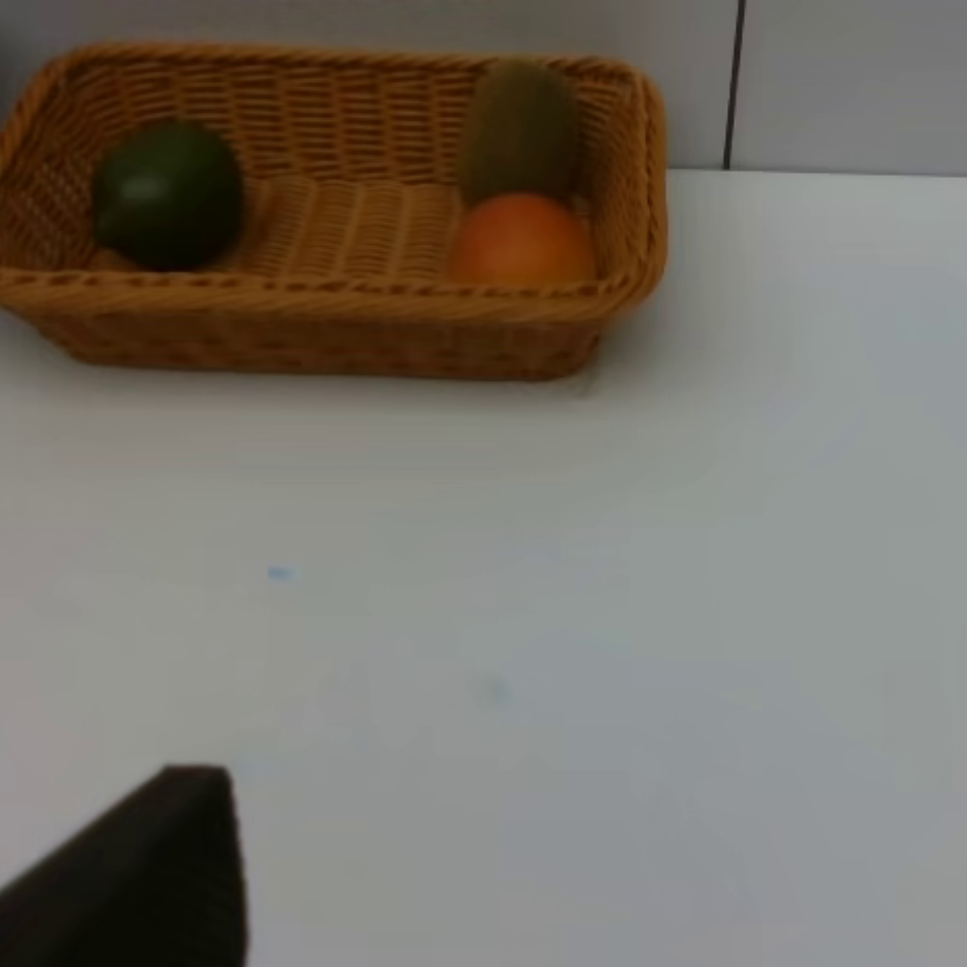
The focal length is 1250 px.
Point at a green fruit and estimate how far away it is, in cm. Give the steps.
Position in the image: (165, 190)
Edge pixels: (93, 195), (244, 195)
Apparent size = 244 − 93 = 151 px
Actual size ≈ 6.6 cm
Distance = focal length × actual size / apparent size = 1250 × 6.6 / 151 = 54.6 cm
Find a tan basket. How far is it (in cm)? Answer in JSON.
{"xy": [330, 287], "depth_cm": 52.0}
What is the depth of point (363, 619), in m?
0.471
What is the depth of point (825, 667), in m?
0.465
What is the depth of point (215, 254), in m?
0.604
